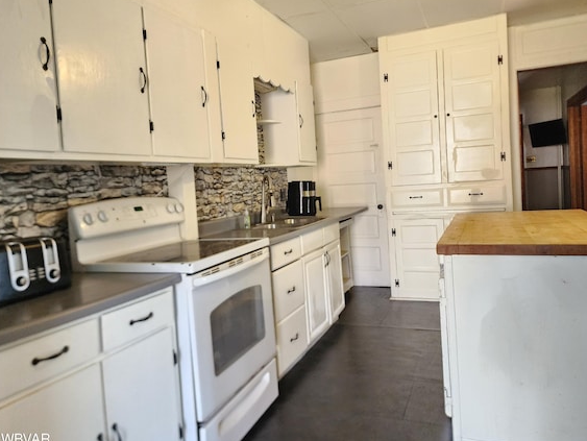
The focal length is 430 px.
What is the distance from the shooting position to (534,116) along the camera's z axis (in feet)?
21.7

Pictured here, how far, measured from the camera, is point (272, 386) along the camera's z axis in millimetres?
2377

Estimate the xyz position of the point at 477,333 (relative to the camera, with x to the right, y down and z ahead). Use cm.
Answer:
(77, 47, 185)

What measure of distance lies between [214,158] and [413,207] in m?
2.30

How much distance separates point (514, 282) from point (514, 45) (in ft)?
9.99

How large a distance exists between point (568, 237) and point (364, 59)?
3261mm

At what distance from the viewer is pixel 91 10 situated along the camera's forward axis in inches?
67.5

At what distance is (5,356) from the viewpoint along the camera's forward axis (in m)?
1.08

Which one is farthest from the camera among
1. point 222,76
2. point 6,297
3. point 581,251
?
point 222,76

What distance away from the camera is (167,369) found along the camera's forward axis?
5.44 ft

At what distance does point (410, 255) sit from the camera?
4.22 metres

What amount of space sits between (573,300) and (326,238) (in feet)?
6.31

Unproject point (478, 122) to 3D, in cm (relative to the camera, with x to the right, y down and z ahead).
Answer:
(164, -87, 387)

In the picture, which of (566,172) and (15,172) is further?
(566,172)

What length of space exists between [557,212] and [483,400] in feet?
5.28

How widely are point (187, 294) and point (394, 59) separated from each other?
325 cm

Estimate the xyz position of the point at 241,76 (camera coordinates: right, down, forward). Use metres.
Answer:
(-0.34, -0.95, 2.83)

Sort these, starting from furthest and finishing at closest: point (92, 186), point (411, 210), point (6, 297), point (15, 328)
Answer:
point (411, 210)
point (92, 186)
point (6, 297)
point (15, 328)

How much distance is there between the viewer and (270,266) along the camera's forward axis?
97.2 inches

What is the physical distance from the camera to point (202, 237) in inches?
110

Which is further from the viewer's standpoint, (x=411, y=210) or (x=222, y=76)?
(x=411, y=210)

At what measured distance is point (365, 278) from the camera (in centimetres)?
480
